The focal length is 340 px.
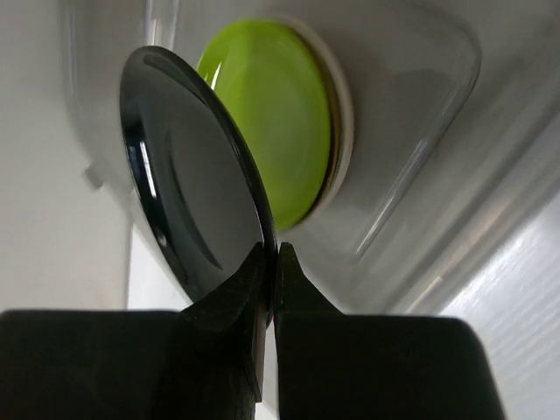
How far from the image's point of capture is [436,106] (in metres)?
0.199

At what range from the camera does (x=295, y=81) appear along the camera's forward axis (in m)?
0.205

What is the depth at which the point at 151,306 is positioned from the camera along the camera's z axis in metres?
0.600

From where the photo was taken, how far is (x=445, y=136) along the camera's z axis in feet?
0.653

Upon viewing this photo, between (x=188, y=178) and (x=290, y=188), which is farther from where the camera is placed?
(x=290, y=188)

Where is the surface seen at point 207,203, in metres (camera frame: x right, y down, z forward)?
(-0.044, -0.002, 0.189)

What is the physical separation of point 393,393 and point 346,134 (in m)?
0.194

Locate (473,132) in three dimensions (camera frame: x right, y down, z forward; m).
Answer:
(0.103, -0.041, 0.189)

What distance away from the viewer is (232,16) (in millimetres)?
292

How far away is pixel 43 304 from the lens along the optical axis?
561 mm

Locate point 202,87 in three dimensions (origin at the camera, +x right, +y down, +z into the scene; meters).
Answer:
(-0.034, -0.048, 0.138)

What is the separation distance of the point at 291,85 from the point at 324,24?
6.3 cm

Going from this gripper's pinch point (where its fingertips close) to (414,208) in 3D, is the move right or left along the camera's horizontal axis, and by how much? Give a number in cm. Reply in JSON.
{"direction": "right", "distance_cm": 8.8}

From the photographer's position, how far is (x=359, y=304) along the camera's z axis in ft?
0.902

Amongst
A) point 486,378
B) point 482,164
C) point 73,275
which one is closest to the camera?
point 486,378

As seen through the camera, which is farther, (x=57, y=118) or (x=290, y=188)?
(x=57, y=118)

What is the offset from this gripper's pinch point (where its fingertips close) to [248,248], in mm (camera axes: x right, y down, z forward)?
(-14, 1, 20)

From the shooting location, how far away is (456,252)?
212mm

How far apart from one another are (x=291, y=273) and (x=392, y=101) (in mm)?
155

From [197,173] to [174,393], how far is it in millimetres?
162

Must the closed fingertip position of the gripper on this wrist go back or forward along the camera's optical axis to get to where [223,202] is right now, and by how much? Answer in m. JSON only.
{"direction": "forward", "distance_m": 0.026}

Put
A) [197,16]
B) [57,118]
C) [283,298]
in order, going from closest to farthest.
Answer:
[283,298] → [197,16] → [57,118]

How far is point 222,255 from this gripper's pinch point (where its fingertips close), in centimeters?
5.6

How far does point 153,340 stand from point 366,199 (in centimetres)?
22.5

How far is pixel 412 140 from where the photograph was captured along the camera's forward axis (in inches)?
8.39

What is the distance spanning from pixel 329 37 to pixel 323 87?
62mm

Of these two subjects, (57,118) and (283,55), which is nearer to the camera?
(283,55)
